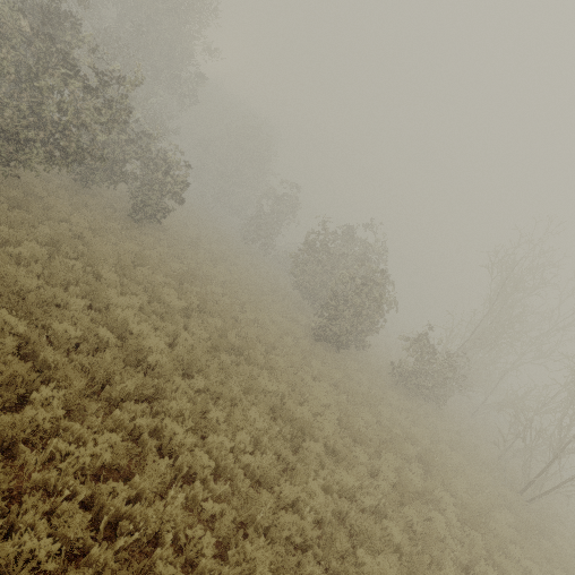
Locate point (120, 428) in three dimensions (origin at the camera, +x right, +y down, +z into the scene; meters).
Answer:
(-2.78, 2.35, 5.87)

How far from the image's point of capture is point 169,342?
9.38 meters

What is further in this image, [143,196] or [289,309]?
[289,309]

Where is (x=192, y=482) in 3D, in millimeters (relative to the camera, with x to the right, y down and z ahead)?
(-1602, 3311, 5985)

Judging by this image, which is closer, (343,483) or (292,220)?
(343,483)

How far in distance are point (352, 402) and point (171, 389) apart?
26.2 feet

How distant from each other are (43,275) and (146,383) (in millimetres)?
4398

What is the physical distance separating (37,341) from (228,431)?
12.7ft

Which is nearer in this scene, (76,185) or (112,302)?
(112,302)

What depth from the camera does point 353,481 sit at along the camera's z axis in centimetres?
809

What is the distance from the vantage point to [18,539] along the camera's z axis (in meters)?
3.72

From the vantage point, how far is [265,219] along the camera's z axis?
1341 inches

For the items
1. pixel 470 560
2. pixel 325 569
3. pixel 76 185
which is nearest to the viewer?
pixel 325 569

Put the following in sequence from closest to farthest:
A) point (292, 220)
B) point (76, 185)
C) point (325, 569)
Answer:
1. point (325, 569)
2. point (76, 185)
3. point (292, 220)

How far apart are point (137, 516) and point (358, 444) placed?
7.67 m

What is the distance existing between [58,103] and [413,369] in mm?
18812

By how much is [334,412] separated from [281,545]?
5.87 meters

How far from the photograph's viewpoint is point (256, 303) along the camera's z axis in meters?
17.4

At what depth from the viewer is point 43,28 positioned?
14820 millimetres

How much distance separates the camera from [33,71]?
35.7 ft

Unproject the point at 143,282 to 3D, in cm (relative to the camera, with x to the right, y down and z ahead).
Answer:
(-478, -15, 1187)

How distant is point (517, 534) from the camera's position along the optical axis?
1169cm

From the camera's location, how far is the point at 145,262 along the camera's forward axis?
12.8 meters
